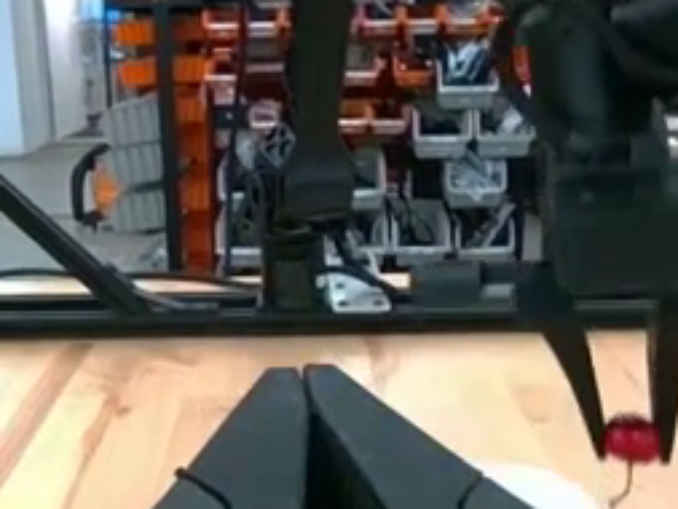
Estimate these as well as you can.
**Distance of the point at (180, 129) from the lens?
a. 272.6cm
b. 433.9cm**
a

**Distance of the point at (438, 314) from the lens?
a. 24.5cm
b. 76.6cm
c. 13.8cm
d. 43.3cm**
b

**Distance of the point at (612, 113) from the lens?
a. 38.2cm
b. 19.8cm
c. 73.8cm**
a

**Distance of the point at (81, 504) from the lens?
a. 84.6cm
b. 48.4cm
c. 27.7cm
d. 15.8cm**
b

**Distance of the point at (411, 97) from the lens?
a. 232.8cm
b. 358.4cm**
a

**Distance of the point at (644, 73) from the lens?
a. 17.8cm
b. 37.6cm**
b

